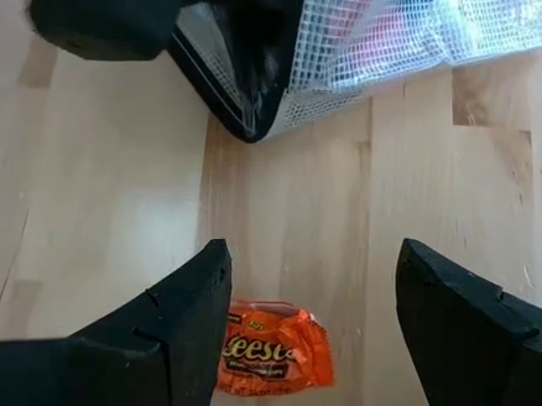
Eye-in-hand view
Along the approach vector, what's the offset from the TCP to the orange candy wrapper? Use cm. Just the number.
5.3
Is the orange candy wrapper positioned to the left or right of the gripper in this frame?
left
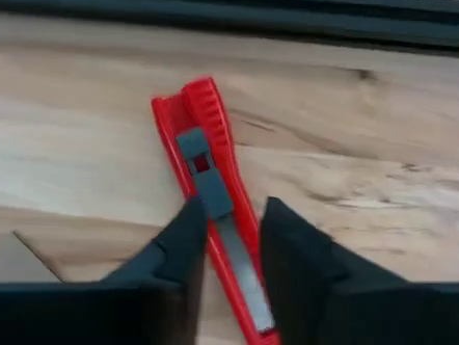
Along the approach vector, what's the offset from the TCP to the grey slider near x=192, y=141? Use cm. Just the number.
5.8
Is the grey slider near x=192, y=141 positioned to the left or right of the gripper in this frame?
left
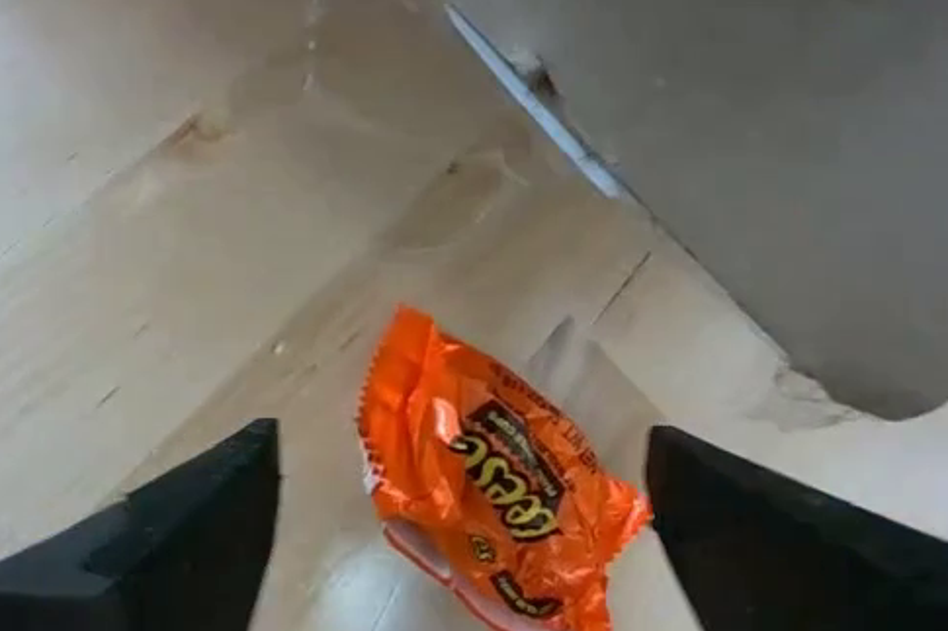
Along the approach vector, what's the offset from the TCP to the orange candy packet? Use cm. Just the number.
1.4
